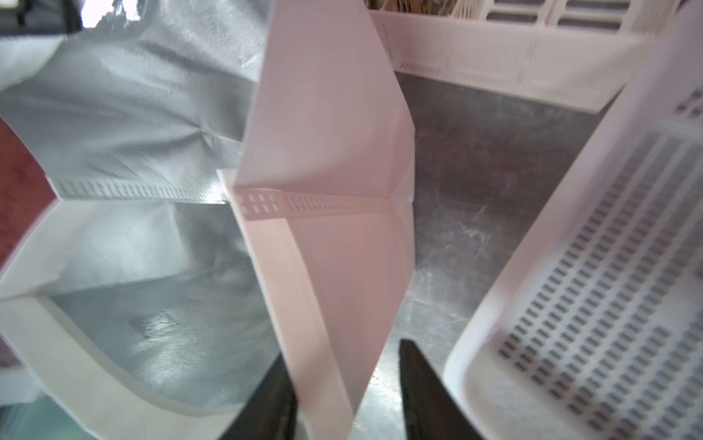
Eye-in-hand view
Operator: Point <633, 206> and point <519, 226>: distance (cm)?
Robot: 9.7 centimetres
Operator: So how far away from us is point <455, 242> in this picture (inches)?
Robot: 11.4 inches
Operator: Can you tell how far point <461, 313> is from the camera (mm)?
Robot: 274 millimetres
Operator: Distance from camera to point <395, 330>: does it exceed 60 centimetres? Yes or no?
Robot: No
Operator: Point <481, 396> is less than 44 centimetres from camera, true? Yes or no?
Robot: Yes
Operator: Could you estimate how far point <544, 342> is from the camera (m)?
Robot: 0.243 metres
